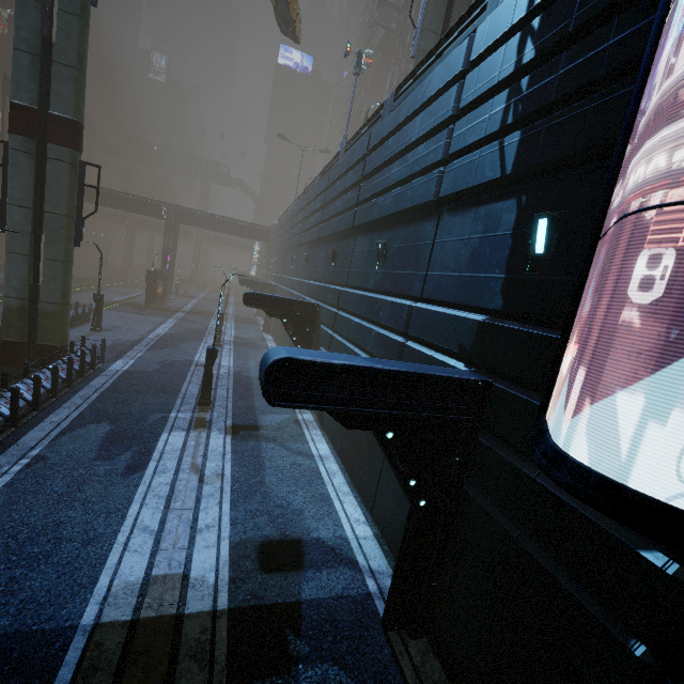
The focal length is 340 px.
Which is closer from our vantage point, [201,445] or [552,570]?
[552,570]

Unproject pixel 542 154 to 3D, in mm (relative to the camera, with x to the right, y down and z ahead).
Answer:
(3049, -2854, 5203)

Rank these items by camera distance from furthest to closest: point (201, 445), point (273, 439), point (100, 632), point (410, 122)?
point (273, 439) → point (201, 445) → point (410, 122) → point (100, 632)

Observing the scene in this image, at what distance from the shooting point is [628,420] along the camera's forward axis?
366cm

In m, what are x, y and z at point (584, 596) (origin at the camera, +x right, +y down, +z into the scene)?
(2.74, 2.88, 3.87)

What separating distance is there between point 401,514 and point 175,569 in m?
4.79

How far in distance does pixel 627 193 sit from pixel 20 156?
18.7 meters

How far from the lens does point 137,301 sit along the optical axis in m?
37.9

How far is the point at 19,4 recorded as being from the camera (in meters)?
12.1

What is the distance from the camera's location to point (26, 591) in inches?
225

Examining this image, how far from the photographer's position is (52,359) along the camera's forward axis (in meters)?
14.6

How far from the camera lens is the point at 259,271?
60.9 m

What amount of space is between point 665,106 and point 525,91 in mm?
2610

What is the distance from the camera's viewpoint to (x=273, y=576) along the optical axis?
6.92 m

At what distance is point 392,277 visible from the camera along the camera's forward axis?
10008mm

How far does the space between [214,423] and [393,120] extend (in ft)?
40.4

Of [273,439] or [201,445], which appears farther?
[273,439]

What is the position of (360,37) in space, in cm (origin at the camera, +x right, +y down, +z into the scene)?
(403, -6551, 7369)

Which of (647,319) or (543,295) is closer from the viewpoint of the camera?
(647,319)

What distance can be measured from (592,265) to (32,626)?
9254mm

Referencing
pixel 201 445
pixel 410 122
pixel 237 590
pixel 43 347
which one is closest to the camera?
pixel 237 590

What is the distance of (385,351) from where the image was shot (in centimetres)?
934

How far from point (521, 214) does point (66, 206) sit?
646 inches
